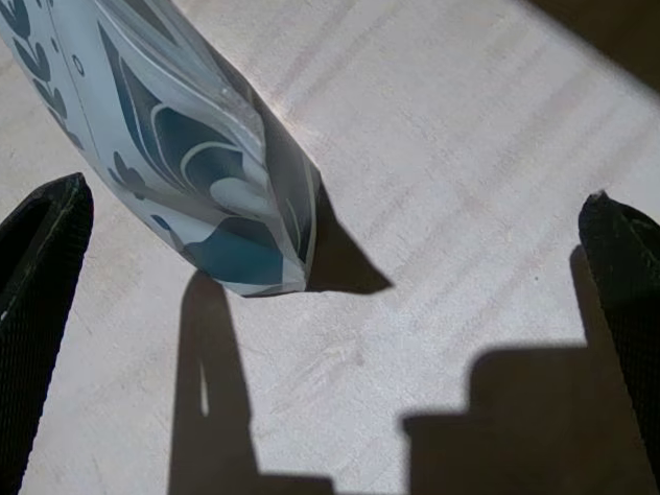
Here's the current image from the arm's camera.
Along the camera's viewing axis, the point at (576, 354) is 150 mm out.
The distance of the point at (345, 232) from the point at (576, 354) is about 58 mm.
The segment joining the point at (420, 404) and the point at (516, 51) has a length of 89 mm.
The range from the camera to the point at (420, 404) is 154 mm.
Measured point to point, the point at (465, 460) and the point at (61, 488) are 98 mm apart.
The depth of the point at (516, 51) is 168 mm.
